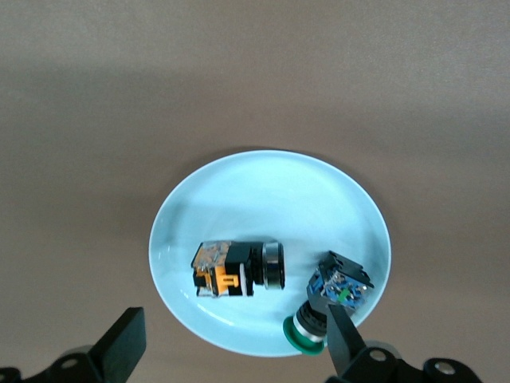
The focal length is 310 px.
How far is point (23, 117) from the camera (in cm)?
22.4
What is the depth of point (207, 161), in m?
0.230
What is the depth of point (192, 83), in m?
0.210
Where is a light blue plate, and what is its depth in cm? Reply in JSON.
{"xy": [288, 197], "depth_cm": 23.5}
